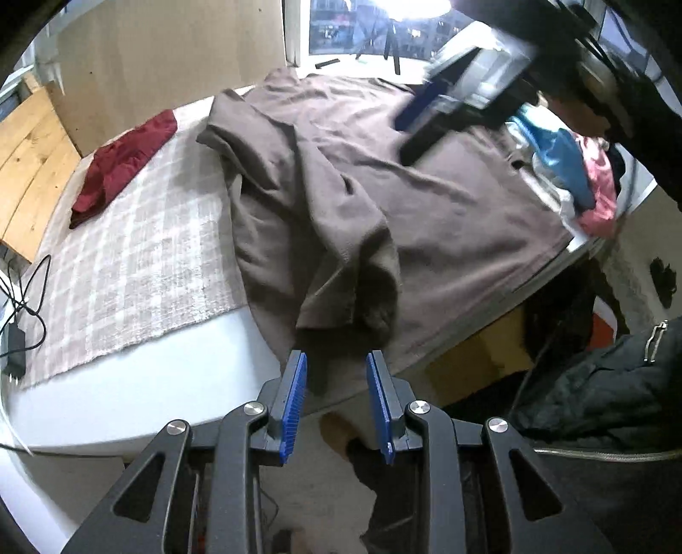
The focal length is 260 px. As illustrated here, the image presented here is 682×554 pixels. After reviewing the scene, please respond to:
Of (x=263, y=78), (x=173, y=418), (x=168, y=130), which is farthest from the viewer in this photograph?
(x=263, y=78)

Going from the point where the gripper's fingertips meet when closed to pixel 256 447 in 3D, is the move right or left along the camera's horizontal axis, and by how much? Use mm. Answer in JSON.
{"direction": "left", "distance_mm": 24}

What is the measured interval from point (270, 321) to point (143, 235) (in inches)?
7.28

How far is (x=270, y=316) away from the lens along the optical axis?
0.634 feet

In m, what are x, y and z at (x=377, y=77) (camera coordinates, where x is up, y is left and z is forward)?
(0.498, -0.092, 0.475)

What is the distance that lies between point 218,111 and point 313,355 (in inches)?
13.33

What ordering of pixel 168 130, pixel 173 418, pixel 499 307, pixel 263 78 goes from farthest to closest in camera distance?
1. pixel 263 78
2. pixel 168 130
3. pixel 499 307
4. pixel 173 418

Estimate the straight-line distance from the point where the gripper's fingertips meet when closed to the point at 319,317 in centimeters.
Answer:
4.8

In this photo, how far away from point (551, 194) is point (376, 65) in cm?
61.4

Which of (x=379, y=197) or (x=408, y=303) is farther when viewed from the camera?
(x=379, y=197)

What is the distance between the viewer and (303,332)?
0.19m

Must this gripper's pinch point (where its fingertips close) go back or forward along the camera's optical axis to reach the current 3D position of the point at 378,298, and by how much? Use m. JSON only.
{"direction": "forward", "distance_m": 0.057}

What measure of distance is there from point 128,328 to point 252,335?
125mm

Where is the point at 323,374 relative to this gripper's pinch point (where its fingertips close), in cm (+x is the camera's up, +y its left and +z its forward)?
(-2.5, 1.0, 4.2)

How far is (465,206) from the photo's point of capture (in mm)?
264

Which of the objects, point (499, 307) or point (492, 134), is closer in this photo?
point (499, 307)

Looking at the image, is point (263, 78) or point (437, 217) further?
point (263, 78)

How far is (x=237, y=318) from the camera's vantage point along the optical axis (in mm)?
196

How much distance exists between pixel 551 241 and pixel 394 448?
0.34m

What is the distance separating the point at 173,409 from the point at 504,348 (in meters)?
0.82

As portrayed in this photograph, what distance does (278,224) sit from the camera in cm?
23.6

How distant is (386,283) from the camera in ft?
0.60

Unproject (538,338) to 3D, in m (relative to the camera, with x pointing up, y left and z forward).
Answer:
(-0.171, -0.664, 0.674)

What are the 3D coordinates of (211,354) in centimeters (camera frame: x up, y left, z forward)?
(-5.2, 9.8, 18.0)

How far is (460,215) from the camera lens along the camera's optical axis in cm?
25.6

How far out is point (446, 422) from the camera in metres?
0.07

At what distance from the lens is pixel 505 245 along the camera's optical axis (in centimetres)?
24.4
